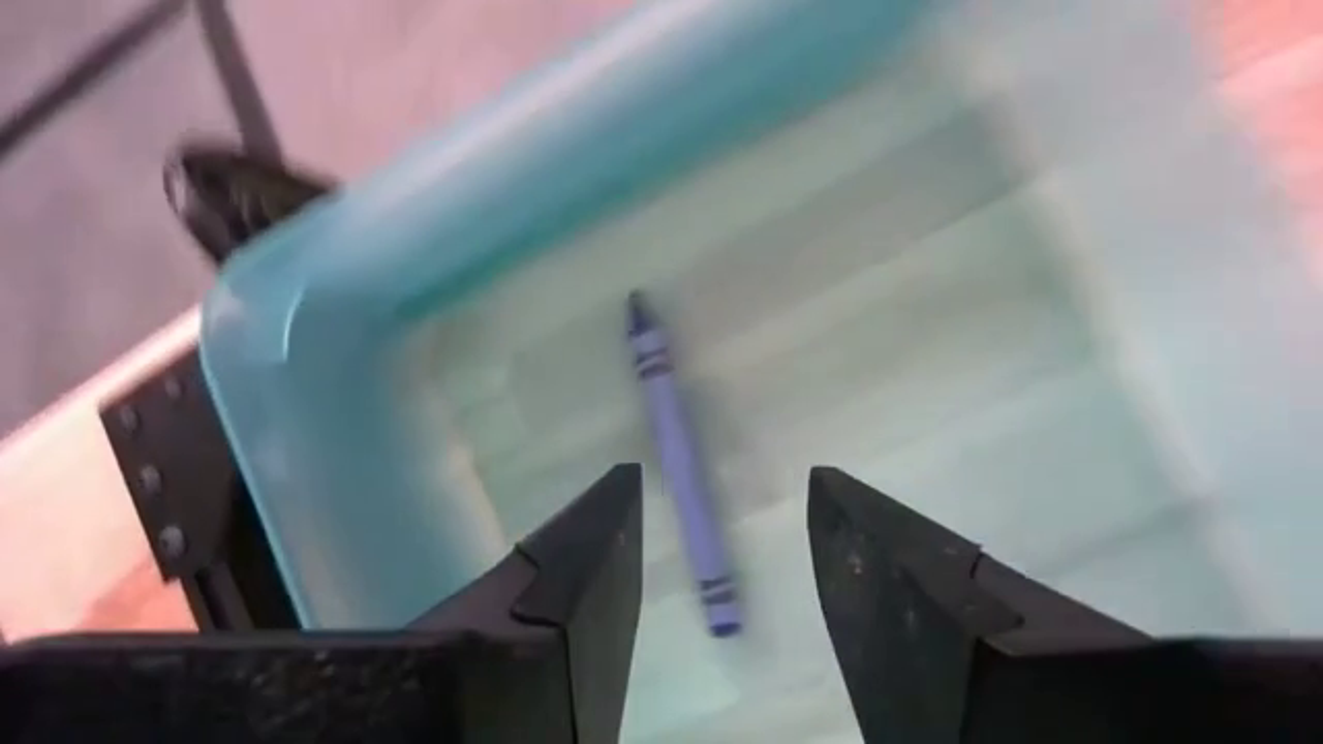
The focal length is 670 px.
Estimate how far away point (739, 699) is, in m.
0.178
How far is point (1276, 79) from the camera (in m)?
0.145
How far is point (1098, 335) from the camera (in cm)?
15.5
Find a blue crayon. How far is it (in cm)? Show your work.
Location: (681, 459)
Edges: (635, 291), (731, 635)
Size in pixels = sqrt((731 - 635)**2 + (635 - 291)**2) = 357 px
Real size ~ 9.4 cm
Distance from the camera = focal length * real size / size in pixels = 670 * 9.4 / 357 = 17.6 cm
